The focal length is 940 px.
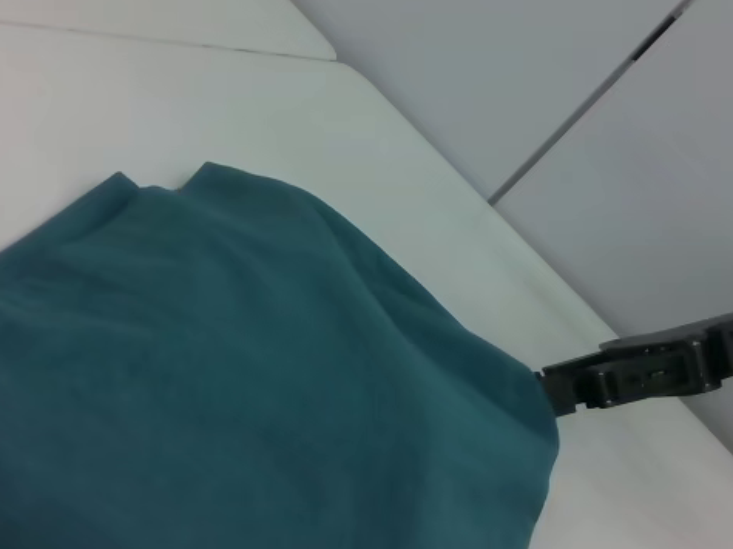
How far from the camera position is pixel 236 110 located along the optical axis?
1.913 ft

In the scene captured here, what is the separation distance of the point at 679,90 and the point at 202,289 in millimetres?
457

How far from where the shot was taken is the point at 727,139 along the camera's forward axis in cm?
71.1

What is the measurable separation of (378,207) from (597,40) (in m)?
0.245

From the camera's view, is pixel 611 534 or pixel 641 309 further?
pixel 641 309

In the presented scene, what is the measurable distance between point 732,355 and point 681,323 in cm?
26.3

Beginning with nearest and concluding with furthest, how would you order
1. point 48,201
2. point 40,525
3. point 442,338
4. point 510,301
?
1. point 40,525
2. point 48,201
3. point 442,338
4. point 510,301

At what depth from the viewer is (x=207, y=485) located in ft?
1.072

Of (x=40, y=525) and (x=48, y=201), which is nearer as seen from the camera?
(x=40, y=525)

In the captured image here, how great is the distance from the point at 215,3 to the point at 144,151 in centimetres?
27.0

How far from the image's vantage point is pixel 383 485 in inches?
15.41

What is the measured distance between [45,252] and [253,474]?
0.117 m

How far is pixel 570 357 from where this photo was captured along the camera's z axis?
657mm

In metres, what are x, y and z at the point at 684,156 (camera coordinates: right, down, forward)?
(0.238, -0.089, 0.725)

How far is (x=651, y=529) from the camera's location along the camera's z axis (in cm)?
54.6

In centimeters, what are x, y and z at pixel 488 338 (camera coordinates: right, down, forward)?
(7.5, 4.0, 58.8)

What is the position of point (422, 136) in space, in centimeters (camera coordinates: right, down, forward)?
(4.7, -11.8, 80.3)

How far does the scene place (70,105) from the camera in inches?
17.76

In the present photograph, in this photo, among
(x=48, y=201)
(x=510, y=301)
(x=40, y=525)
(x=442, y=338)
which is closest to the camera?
(x=40, y=525)

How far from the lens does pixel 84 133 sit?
441mm

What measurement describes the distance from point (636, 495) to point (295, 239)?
0.849ft

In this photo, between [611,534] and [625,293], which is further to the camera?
[625,293]

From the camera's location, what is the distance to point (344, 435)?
39.9cm
